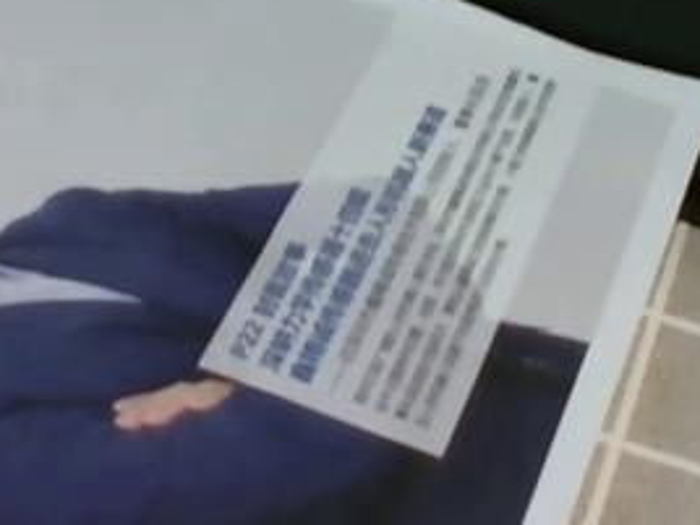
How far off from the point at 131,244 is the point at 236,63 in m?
0.054

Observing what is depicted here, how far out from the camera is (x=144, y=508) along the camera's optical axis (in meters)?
0.296

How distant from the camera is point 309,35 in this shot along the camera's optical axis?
1.199 ft

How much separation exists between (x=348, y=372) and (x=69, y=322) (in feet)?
0.183

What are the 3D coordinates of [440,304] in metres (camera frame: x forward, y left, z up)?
(0.325, -0.018, -0.009)

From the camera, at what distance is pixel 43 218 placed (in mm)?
331

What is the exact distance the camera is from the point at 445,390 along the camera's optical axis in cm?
31.3

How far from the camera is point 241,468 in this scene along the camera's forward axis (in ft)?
0.989

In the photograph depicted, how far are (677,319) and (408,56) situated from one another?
9.3 centimetres

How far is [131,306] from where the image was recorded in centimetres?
32.0

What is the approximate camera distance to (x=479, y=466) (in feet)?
0.996

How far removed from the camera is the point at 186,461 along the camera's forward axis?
302 millimetres

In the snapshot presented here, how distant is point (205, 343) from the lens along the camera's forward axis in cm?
31.7

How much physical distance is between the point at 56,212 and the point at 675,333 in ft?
0.492

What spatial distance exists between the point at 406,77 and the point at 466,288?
5.9cm

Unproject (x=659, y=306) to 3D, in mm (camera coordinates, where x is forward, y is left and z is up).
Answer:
(385, -76, -11)

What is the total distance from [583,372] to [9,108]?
0.443 feet

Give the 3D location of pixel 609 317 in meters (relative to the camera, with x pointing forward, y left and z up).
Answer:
(0.327, -0.054, -0.011)
